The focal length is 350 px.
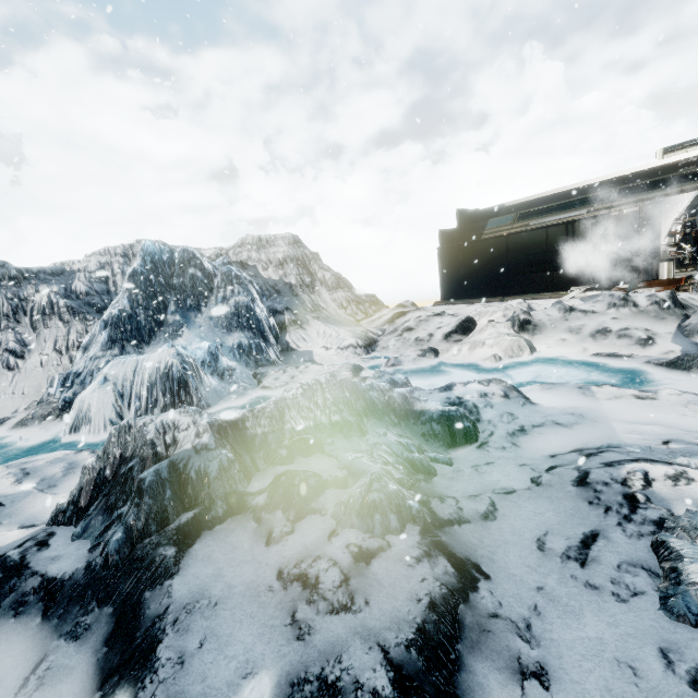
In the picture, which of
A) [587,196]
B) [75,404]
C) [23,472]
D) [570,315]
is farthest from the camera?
[587,196]

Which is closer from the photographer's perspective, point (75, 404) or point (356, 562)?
point (356, 562)

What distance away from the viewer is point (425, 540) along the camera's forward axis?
271 centimetres

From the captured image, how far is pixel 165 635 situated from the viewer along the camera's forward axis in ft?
7.23

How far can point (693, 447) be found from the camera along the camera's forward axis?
12.5 feet

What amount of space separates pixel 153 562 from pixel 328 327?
37.7 ft

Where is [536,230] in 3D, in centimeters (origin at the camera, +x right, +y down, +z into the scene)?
(765, -484, 1428)

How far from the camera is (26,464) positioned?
5684 millimetres

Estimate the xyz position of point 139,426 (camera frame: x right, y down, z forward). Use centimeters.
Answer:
(-243, 90, 403)

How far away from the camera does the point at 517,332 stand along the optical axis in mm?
10148

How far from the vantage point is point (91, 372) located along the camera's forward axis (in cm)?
991

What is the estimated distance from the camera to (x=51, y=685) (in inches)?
89.0

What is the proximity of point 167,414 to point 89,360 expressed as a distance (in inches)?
325

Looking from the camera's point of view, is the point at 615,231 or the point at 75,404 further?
the point at 615,231

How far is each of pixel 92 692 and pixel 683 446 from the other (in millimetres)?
5666

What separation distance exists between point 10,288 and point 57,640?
15231 millimetres

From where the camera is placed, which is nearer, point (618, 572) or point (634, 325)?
point (618, 572)

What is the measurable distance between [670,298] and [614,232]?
4847 millimetres

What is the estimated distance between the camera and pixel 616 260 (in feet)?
41.7

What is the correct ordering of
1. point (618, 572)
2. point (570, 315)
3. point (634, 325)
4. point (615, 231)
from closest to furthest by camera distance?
point (618, 572), point (634, 325), point (570, 315), point (615, 231)

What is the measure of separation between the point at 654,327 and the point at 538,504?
7.99 metres

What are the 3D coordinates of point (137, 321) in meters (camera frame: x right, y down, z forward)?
(-7.07, -0.93, 11.70)

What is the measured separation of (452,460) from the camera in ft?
13.8
